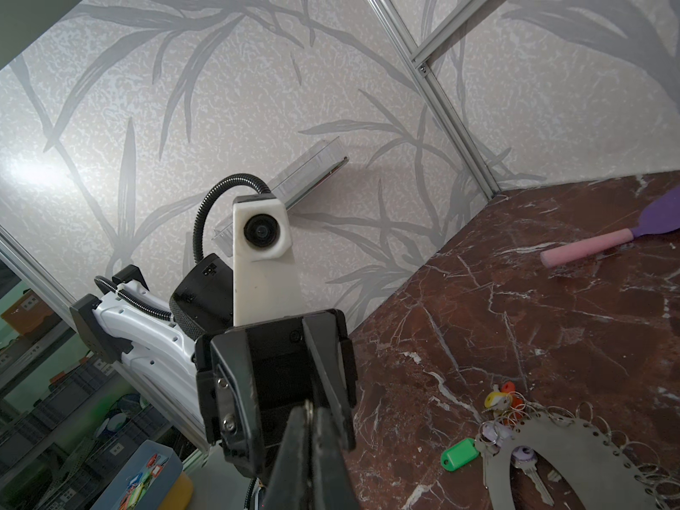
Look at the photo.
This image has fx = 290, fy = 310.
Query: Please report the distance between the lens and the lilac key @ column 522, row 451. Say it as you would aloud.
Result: thirty-two centimetres
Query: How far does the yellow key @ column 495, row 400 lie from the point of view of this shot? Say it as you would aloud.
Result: thirty-eight centimetres
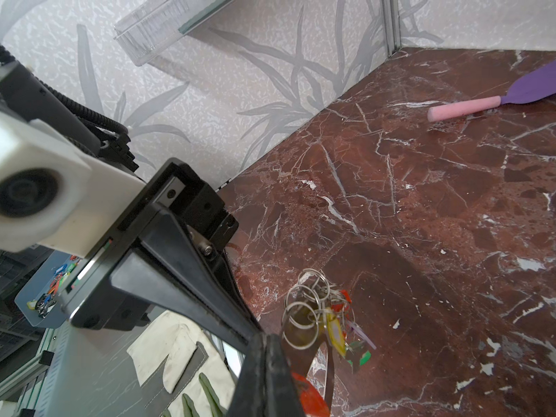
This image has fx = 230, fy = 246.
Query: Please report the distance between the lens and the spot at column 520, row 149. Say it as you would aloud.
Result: thirty-eight centimetres
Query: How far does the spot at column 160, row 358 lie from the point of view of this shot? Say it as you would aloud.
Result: forty centimetres
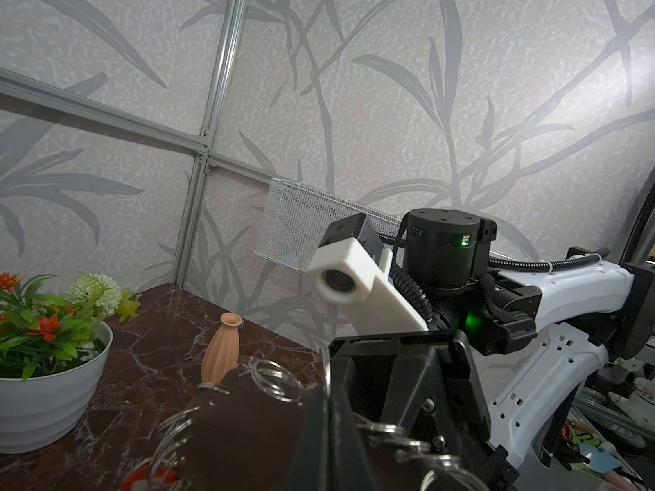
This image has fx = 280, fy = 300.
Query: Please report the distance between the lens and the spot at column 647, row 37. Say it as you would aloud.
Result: fifty-four centimetres
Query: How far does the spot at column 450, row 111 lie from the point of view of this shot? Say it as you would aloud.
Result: sixty-four centimetres
